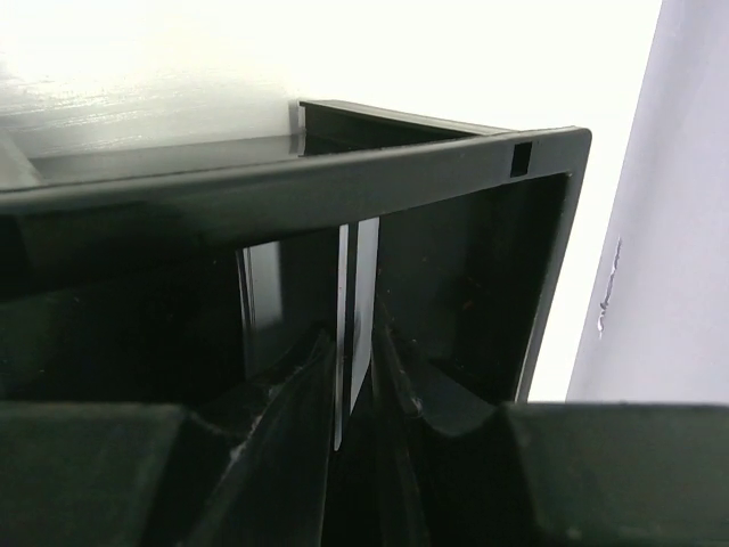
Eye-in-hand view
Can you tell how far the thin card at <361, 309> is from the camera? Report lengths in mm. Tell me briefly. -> Estimated at 165 mm.
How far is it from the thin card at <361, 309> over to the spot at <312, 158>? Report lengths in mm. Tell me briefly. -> ~105 mm
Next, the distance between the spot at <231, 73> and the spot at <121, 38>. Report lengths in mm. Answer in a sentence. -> That's roughly 29 mm.
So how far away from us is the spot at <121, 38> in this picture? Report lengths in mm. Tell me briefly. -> 105 mm, roughly.
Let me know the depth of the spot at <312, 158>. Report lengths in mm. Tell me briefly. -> Roughly 64 mm from the viewpoint.
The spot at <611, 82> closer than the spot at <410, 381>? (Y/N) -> N
